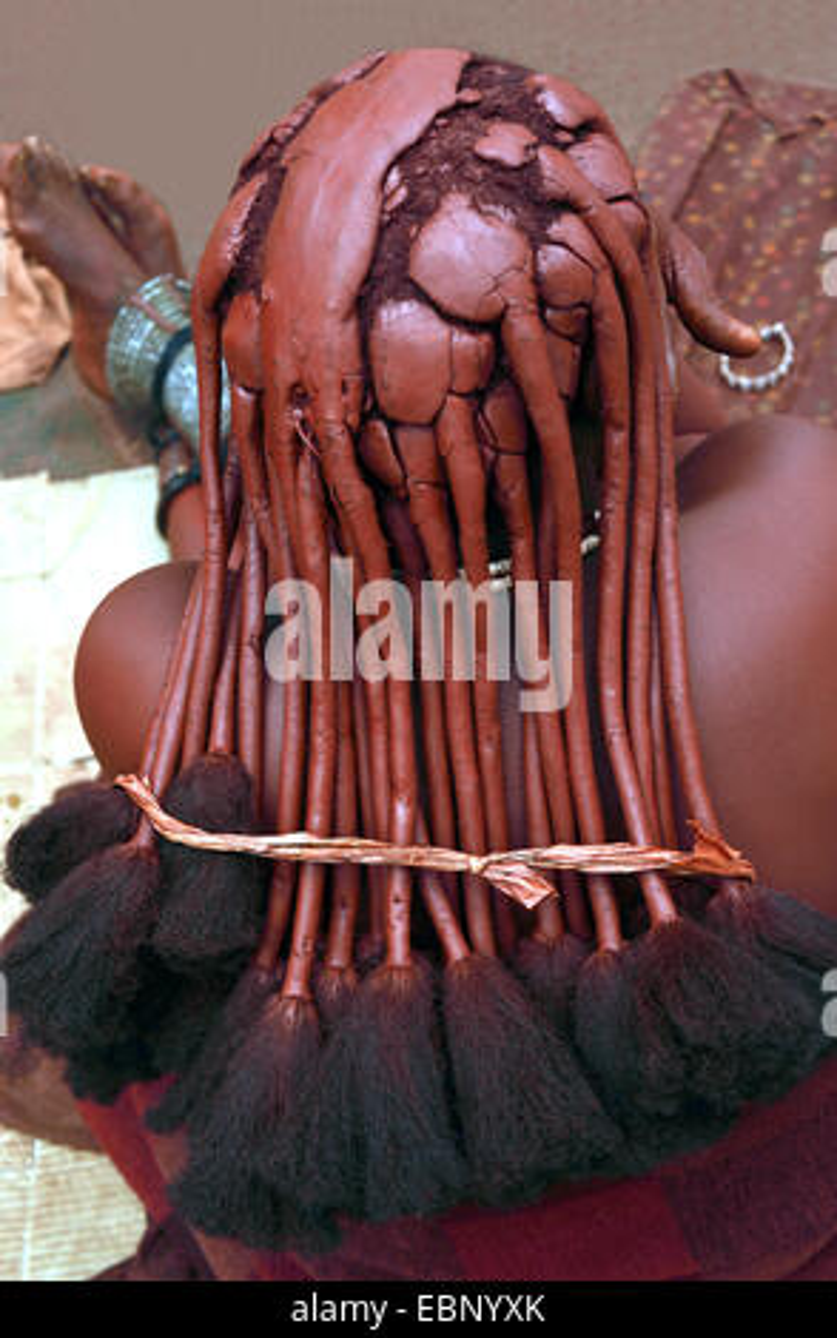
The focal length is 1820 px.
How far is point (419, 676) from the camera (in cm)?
93.2
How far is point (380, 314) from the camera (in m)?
0.839
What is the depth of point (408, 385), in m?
0.841
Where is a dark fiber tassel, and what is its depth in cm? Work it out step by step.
Location: (251, 1131)
Edges: (234, 1236), (280, 997)
Apparent size = sqrt((280 - 234)**2 + (1236 - 997)**2) = 243 px
Actual size ~ 12.0 cm
Distance from the camera = focal length * actual size / apparent size = 1820 * 12.0 / 243 = 89.9 cm
